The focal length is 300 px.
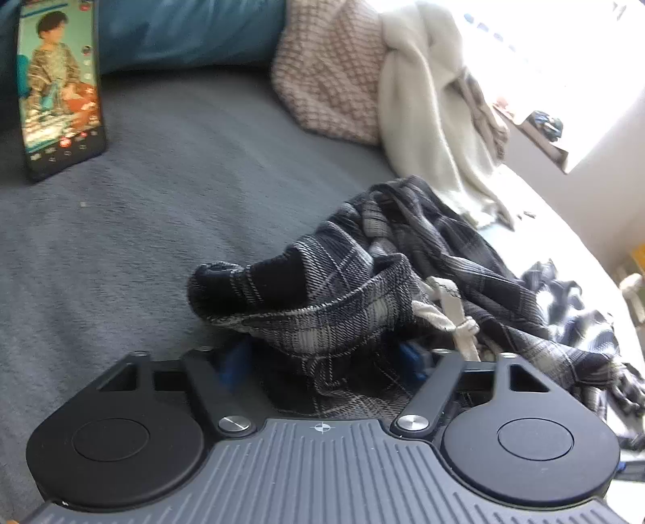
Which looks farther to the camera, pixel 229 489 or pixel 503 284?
pixel 503 284

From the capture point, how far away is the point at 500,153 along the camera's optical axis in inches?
19.74

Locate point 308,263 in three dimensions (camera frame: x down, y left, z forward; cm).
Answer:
(0.0, 0.6, 11.4)

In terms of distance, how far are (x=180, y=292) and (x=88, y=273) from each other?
5.4 cm

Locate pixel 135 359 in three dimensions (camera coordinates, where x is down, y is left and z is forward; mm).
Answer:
(32, 63, 83)

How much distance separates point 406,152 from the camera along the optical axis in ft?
1.03

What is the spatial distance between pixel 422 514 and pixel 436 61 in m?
0.51

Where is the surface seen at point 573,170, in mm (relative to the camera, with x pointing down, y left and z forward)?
(-501, -1338, 1147)

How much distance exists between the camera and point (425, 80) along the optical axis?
1.019 feet

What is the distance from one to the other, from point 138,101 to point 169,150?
9.6 centimetres

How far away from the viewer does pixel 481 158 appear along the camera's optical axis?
414 millimetres

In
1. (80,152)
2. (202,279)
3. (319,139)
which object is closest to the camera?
(202,279)

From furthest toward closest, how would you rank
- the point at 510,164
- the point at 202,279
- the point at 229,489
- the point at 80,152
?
the point at 510,164 > the point at 80,152 > the point at 202,279 > the point at 229,489

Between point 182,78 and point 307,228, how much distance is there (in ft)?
0.84

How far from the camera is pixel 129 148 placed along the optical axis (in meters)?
0.18

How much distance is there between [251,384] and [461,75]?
1.655 feet

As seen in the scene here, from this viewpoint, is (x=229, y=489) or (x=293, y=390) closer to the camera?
(x=229, y=489)

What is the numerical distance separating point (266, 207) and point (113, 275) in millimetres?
111

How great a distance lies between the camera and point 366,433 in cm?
5.9

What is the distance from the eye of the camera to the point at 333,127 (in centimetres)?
31.0

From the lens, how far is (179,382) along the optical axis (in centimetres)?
8.5

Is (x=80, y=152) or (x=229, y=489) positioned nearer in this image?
(x=229, y=489)

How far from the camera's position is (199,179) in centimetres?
19.3
